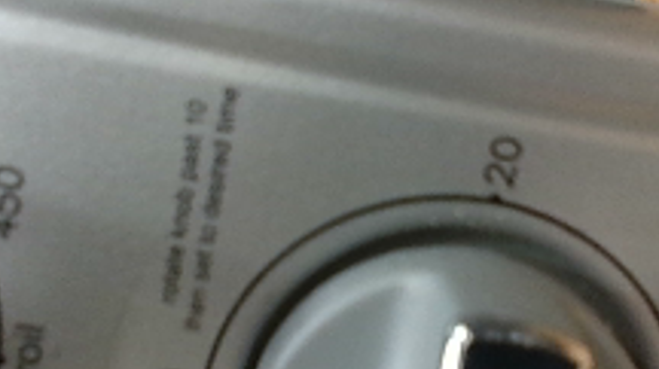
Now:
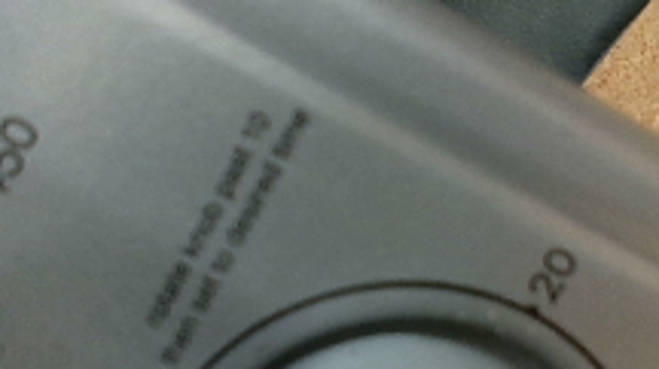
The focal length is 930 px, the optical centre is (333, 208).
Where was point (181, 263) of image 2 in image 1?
[174, 246]
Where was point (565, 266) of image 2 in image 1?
[512, 151]
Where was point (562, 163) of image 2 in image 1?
[480, 58]
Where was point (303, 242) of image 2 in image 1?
[269, 198]
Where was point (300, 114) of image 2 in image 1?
[229, 90]
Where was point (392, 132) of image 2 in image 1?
[314, 81]
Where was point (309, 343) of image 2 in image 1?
[305, 281]
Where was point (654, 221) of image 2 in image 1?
[586, 84]
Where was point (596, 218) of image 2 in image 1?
[528, 98]
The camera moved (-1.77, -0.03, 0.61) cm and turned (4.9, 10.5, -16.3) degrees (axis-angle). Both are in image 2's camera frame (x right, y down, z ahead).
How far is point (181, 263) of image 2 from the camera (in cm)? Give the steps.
In image 1: (174, 246)
Lens distortion: small
Corrected for the turn = (174, 246) rotated by (-4.9, -10.5, 16.3) degrees = (-25, 255)
Parallax in x = -25 - 181 = -206 px
Pixels from centre = -25 - 333 = -358 px
Depth = (focal length * move right - pixels from centre * move ahead) / parallax = (930 * (-1.77) - (-358) * 0.61) / (-206) = (-1646.1 - (-218.38)) / (-206) = -1427.72 / (-206) = 6.9 cm
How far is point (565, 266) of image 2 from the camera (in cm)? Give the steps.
In image 1: (512, 151)
Lens distortion: small
Corrected for the turn = (512, 151) rotated by (-4.9, -10.5, 16.3) degrees = (339, 258)
Parallax in x = 339 - 565 = -226 px
Pixels from centre = 339 - 333 = 6 px
Depth = (focal length * move right - pixels from centre * move ahead) / parallax = (930 * (-1.77) - 6 * 0.61) / (-226) = (-1646.1 - 3.66) / (-226) = -1649.76 / (-226) = 7.3 cm
